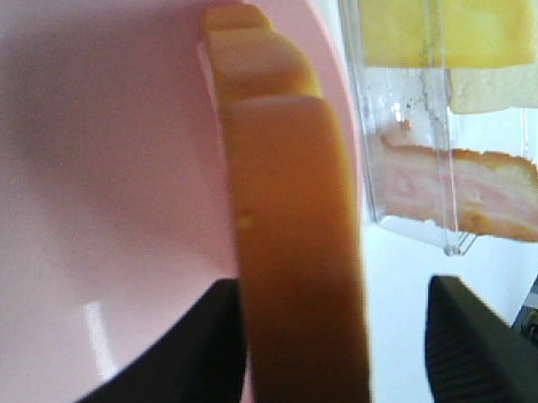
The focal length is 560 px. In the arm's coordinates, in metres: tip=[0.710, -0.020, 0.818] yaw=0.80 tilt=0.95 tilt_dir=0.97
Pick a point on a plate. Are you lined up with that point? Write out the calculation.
Plate: at (100, 236)
Where the gripper would land if lowered vertically: (93, 232)
Gap right in the picture ≈ 0.002 m
Gap up in the picture ≈ -0.002 m
Picture right, in the arm's axes = (cos(yaw), sin(yaw)) = (cos(0.80), sin(0.80)) = (0.697, 0.717)
Picture up, in the arm's axes = (-sin(yaw), cos(yaw)) = (-0.717, 0.697)
Move = gap right × picture right + gap up × picture up = 0.002 × (0.697, 0.717) + (-0.002) × (-0.717, 0.697) = (0.003, 0.000) m
New position = tip + move = (0.710, -0.020) + (0.003, 0.000) = (0.713, -0.020) m
Distance to move = √(0.003² + 0.000²) = 0.003 m
Lined up (within 0.02 m)? 0.003 < 0.02, so yes
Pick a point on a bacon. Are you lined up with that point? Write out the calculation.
Bacon: at (501, 196)
Where the gripper would land if lowered vertically: (93, 232)
Gap right in the picture ≈ 0.153 m
Gap up in the picture ≈ -0.010 m (as if seen from straight overhead; perspective puts the point's pixel above the landing spot)
Picture right, in the arm's axes = (cos(yaw), sin(yaw)) = (cos(0.80), sin(0.80)) = (0.697, 0.717)
Picture up, in the arm's axes = (-sin(yaw), cos(yaw)) = (-0.717, 0.697)
Move = gap right × picture right + gap up × picture up = 0.153 × (0.697, 0.717) + (-0.010) × (-0.717, 0.697) = (0.114, 0.103) m
New position = tip + move = (0.710, -0.020) + (0.114, 0.103) = (0.824, 0.083) m
Distance to move = √(0.114² + 0.103²) = 0.154 m
Lined up (within 0.02 m)? 0.154 ≥ 0.02, so no
